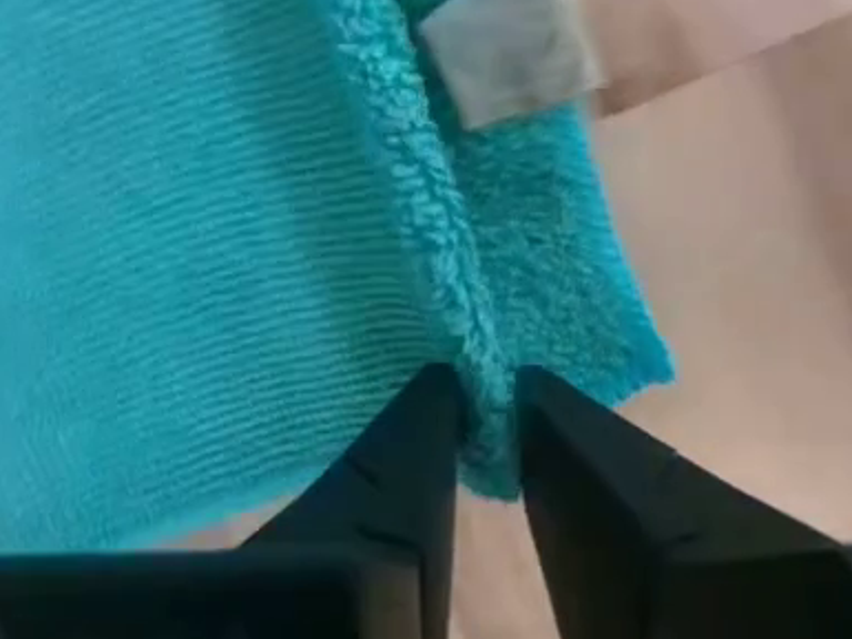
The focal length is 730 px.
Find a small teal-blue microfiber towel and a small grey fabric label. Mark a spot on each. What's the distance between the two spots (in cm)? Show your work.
Small teal-blue microfiber towel: at (129, 217), depth ~ 12.2 cm
Small grey fabric label: at (507, 38), depth ~ 10.6 cm
Offset across the image ~ 6.8 cm
Depth offset = 12.2 - 10.6 = 1.6 cm
Total distance = sqrt(offset across the image**2 + depth offset**2) = sqrt(6.8**2 + 1.6**2) = 7.0 cm
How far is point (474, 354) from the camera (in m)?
0.105
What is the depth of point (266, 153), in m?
0.118
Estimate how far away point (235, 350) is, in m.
0.122
